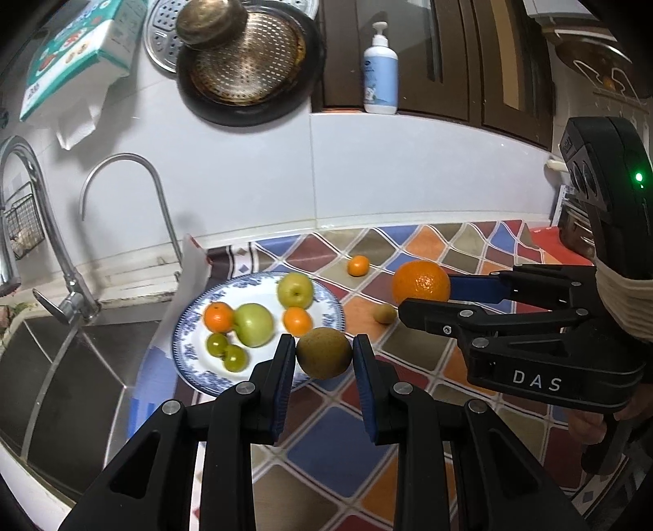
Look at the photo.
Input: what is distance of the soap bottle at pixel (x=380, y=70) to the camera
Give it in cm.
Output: 31
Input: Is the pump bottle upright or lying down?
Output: upright
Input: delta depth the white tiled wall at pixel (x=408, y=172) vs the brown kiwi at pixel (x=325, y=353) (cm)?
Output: 30
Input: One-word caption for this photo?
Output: Fruit
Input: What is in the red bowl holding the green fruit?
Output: The green fruit is on a blue and white plate, not in a red bowl, along with some orange fruit.
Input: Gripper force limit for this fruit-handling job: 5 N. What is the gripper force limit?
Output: The gripper force limit is 5 N.
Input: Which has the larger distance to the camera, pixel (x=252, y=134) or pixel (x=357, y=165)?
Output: pixel (x=357, y=165)
